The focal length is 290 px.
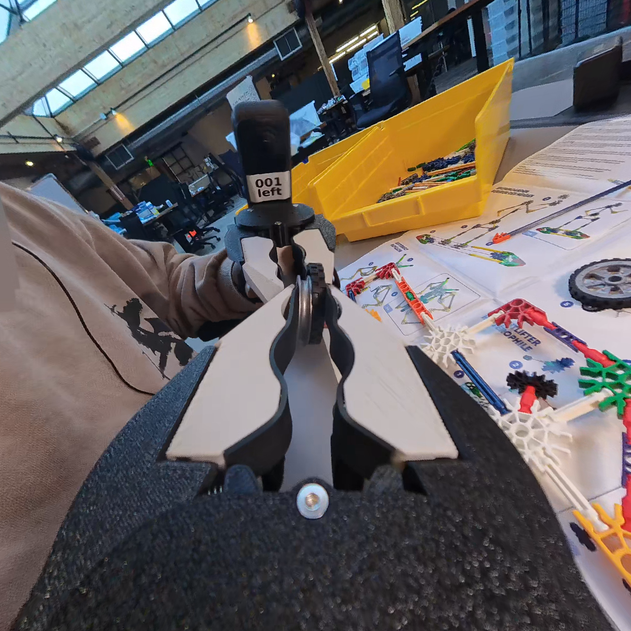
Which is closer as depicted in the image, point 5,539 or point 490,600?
point 490,600

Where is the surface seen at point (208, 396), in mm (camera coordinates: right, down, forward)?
(-28, 21, 76)

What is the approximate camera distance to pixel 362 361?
8.8 centimetres

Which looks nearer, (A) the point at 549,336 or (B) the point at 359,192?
(A) the point at 549,336

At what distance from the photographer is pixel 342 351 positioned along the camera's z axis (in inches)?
4.03

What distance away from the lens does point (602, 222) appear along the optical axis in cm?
23.3

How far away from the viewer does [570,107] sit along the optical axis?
445 millimetres

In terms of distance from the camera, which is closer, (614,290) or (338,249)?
(614,290)

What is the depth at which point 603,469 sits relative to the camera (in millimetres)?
127

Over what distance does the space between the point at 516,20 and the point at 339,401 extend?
648.5cm

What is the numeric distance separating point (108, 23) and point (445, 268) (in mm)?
5908

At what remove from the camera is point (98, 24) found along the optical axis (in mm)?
3756

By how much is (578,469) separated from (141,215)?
500.8 cm

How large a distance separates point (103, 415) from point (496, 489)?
25.9 cm

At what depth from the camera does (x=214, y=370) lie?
0.278 feet

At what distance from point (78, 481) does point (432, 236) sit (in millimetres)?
391

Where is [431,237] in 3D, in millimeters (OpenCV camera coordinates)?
(141, -95, 346)

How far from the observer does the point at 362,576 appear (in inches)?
1.69

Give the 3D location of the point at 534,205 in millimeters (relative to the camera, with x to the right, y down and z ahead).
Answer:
(227, -114, 295)

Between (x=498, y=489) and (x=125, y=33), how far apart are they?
19.839 ft

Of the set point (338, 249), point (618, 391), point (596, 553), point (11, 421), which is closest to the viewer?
point (596, 553)

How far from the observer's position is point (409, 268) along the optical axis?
317 millimetres

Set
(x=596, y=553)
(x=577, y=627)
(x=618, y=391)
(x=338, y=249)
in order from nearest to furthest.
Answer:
(x=577, y=627)
(x=596, y=553)
(x=618, y=391)
(x=338, y=249)
